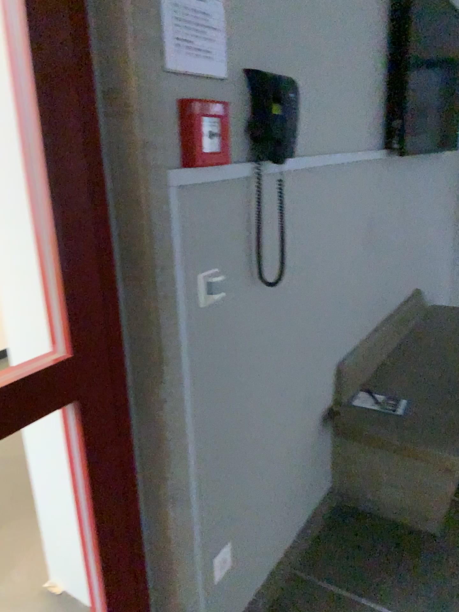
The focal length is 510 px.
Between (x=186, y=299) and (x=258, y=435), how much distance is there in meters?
0.63

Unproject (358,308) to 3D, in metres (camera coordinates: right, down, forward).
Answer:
(0.61, 0.04, 2.37)

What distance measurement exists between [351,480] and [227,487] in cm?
82

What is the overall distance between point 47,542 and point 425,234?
2683 millimetres

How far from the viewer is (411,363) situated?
2363 millimetres

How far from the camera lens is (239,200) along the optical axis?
4.39ft

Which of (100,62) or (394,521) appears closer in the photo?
(100,62)

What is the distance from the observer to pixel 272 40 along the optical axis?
4.58 feet

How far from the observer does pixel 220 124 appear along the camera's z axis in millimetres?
1122

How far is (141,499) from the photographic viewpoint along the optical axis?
117 centimetres

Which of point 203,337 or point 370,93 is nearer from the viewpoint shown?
point 203,337

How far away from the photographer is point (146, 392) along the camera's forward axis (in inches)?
42.9

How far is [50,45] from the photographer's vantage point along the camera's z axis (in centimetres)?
84

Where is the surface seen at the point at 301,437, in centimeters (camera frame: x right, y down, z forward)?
(27, 52, 192)

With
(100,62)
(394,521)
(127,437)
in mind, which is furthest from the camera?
(394,521)

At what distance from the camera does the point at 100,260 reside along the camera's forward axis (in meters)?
0.99

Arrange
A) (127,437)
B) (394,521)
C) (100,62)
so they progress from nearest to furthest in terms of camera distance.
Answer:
(100,62), (127,437), (394,521)

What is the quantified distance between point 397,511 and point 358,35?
1851 mm

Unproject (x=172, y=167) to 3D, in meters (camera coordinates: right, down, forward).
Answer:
(-0.12, -0.27, 1.05)

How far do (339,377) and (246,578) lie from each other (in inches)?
34.1

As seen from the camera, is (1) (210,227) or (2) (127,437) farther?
(1) (210,227)

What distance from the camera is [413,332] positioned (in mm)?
2727

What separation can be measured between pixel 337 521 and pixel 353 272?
1.03 metres
